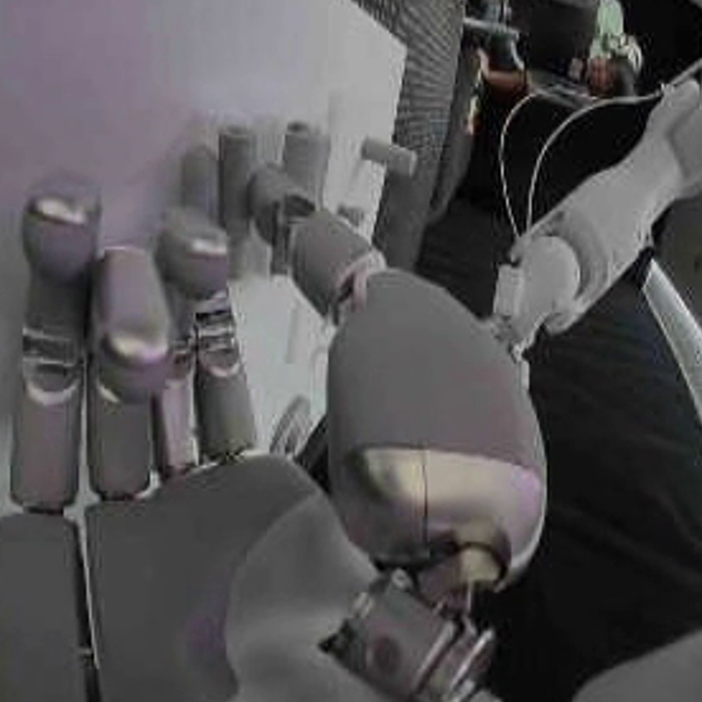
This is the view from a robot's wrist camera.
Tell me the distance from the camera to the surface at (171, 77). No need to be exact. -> 90 mm.
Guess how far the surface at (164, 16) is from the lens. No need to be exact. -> 77 mm.
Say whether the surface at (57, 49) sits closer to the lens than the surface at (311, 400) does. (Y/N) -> Y.
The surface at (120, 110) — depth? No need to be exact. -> 78 mm.
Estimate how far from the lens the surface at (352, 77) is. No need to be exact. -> 209 mm.
